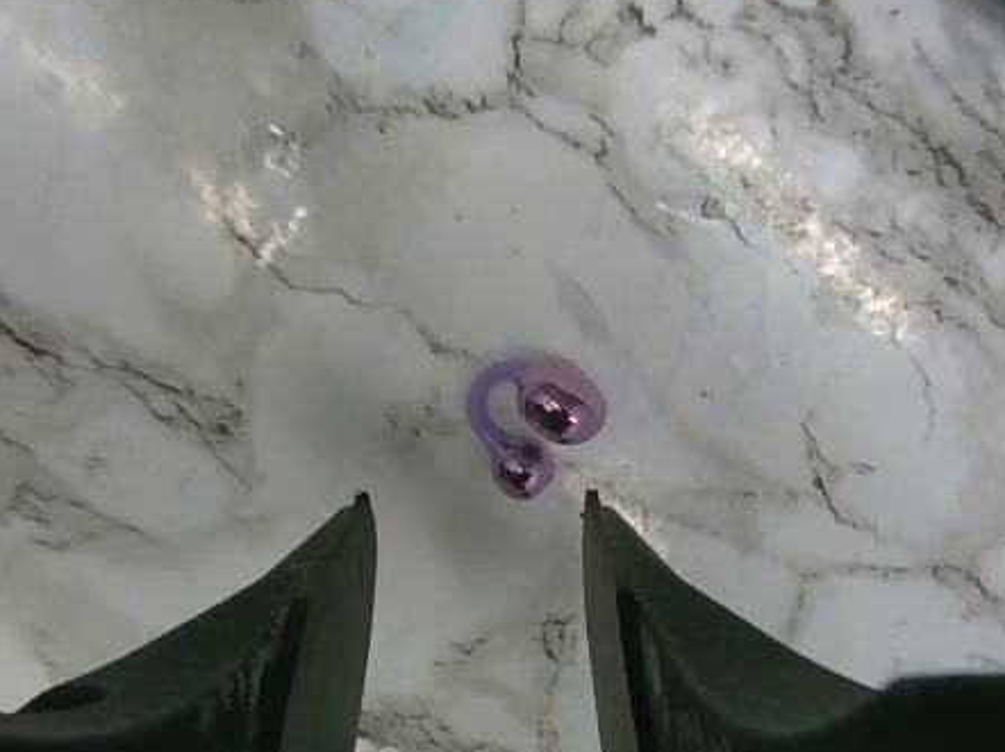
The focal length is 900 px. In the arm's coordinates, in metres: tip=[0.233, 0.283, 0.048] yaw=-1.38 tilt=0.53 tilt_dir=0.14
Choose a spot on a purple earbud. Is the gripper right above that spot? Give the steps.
Purple earbud: pixel (565, 410)
Spot straight below the gripper: (478, 436)
Offset right in the picture ≈ 0.018 m
Offset up in the picture ≈ 0.007 m
Picture right, in the arm's axes = (cos(yaw), sin(yaw)) = (cos(-1.38), sin(-1.38)) = (0.190, -0.982)
Picture up, in the arm's axes = (-sin(yaw), cos(yaw)) = (0.982, 0.190)
Move = offset right × picture right + offset up × picture up = 0.018 × (0.190, -0.982) + 0.007 × (0.982, 0.190) = (0.010, -0.016) m
Goal = tip + move = (0.233, 0.283) + (0.010, -0.016) = (0.243, 0.267) m
Distance to move = √(0.010² + (-0.016)²) = 0.019 m
Lined up (within 0.02 m)? 0.019 < 0.02, so yes
